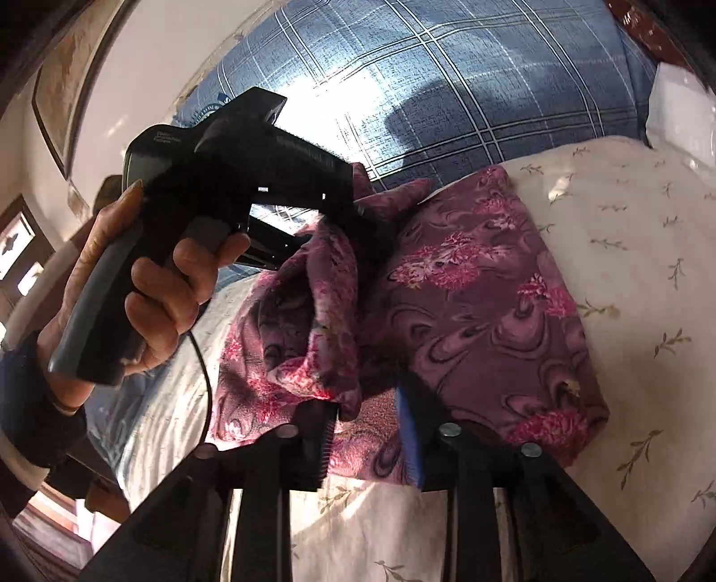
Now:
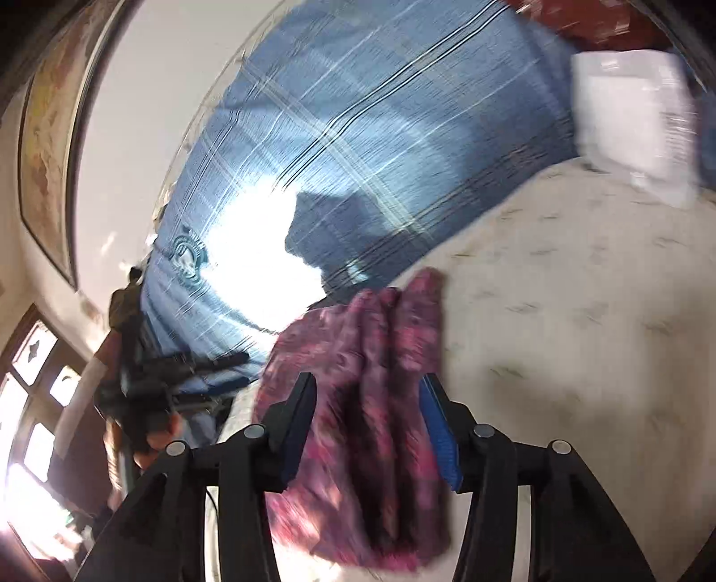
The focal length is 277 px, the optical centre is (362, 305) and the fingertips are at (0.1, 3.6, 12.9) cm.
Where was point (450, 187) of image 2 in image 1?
[532, 114]
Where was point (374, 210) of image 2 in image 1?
[453, 108]
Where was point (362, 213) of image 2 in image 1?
[439, 107]
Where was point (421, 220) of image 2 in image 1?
[497, 131]
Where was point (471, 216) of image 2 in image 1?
[543, 146]
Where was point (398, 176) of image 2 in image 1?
[486, 87]
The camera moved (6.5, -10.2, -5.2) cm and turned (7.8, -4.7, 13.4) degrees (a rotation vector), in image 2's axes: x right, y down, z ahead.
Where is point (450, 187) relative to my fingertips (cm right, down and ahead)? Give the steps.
Match in image 1: (532, 114)
Lens distortion: too large to triangulate
Depth ≈ 30.0 cm
Right of the camera ≈ 10.7 cm
Down from the camera ≈ -14.1 cm
Offset = (right, down, depth) - fingertips = (10.7, -14.1, 30.0) - (0.1, 3.6, 12.9) = (10.6, -17.7, 17.1) cm
If I closed now, would that point be between the fingertips? no
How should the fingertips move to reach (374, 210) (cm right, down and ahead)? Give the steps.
Match in image 1: (453, 108)
Lens distortion: too large to triangulate
Depth ≈ 34.0 cm
Right of the camera ≈ 1.6 cm
Down from the camera ≈ -12.2 cm
Offset = (right, down, depth) - fingertips = (1.6, -12.2, 34.0) - (0.1, 3.6, 12.9) = (1.5, -15.8, 21.1) cm
If I closed now, would that point be between the fingertips? no
